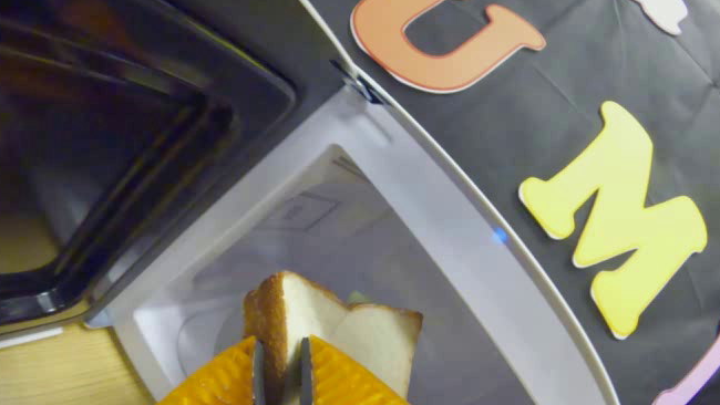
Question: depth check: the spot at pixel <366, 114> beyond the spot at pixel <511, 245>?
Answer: Yes.

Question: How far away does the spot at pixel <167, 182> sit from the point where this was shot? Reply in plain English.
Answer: Approximately 0.116m.

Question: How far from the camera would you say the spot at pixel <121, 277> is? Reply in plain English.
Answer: Around 0.148m.

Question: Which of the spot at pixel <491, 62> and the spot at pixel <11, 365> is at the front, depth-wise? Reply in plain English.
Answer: The spot at pixel <11, 365>.

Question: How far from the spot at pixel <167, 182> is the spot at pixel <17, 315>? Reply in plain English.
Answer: Roughly 0.117m.

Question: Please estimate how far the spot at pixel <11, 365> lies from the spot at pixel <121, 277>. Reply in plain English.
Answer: Approximately 0.105m.

